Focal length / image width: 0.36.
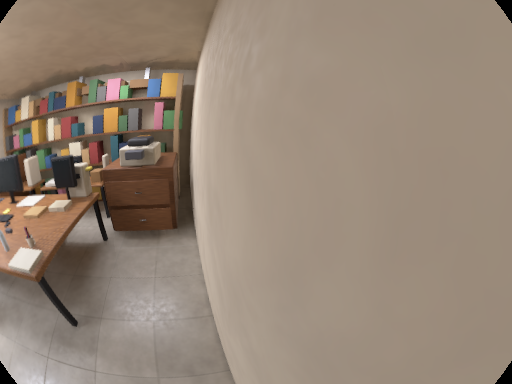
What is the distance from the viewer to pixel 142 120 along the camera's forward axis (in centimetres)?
323.4

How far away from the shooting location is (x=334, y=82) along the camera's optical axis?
5.38 inches

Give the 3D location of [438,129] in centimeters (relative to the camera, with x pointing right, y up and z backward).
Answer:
(10.3, 3.5, -6.3)

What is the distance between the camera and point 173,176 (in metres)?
2.492

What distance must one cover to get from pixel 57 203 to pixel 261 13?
2.756 metres

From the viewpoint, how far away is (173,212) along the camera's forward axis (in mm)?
2677

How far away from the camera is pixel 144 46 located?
1.932 metres

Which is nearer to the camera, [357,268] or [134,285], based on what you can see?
[357,268]

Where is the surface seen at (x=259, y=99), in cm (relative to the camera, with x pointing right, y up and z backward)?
(0.6, 16.1, -29.4)

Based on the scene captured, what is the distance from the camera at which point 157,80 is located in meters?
2.778

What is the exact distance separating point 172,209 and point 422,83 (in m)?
2.959

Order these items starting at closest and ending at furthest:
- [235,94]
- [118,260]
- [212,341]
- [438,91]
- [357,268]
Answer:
[438,91], [357,268], [235,94], [212,341], [118,260]

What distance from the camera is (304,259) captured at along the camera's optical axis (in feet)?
0.639

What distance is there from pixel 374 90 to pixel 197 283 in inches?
87.11

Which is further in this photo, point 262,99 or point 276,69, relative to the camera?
point 262,99

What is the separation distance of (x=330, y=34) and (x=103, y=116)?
4.242 m

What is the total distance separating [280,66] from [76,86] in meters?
4.641

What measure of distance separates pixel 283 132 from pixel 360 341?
249 mm

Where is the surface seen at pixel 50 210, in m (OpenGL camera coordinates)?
(-2.499, -0.225, -1.225)

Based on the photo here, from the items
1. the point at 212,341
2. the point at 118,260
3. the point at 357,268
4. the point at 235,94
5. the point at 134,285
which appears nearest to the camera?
the point at 357,268

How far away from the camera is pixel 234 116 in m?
0.445

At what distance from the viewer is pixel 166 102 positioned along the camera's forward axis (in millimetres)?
3293

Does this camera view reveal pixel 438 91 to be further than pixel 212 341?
No
